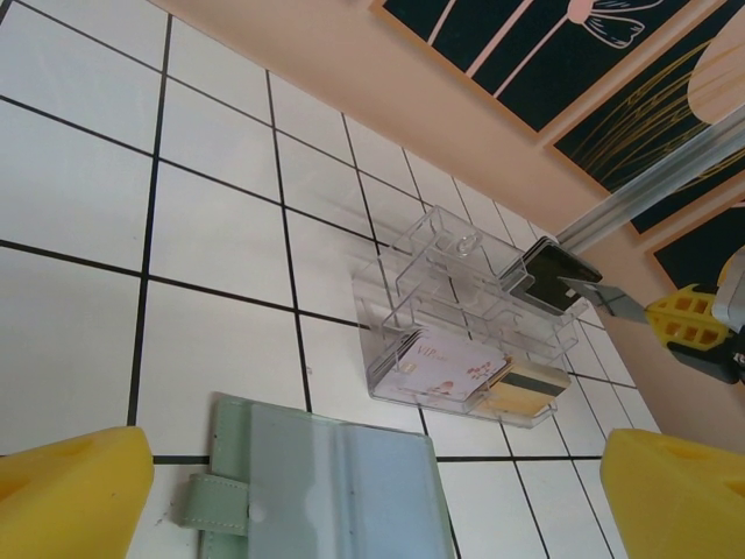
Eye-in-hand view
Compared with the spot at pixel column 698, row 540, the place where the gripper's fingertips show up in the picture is higher.
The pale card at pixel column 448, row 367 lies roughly 24.3 cm from the fingertips.
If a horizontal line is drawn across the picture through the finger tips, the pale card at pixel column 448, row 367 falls above it.
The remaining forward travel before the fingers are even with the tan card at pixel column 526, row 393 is 23.8 cm.
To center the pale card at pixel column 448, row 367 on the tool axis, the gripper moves 5.3 cm to the right and 12.8 cm down.
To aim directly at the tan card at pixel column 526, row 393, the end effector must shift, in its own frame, down.
